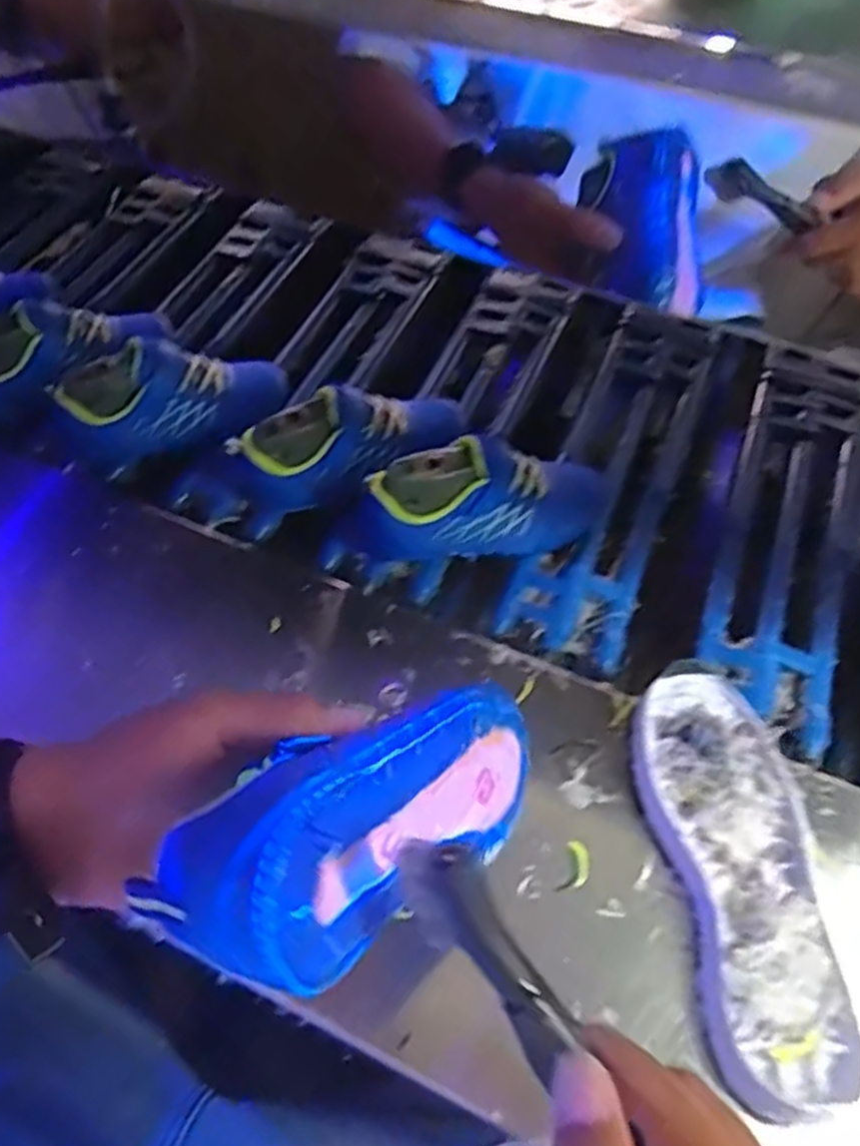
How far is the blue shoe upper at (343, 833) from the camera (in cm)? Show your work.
Edges: (194, 950), (513, 699)
Actual size ≈ 14.7 cm
Size in the image = √((513 − 194)² + (950 − 699)²) = 406 px
Focal length ≈ 790 px
Distance from the camera = focal length × actual size ÷ size in the image = 790 × 14.7 ÷ 406 = 28.6 cm
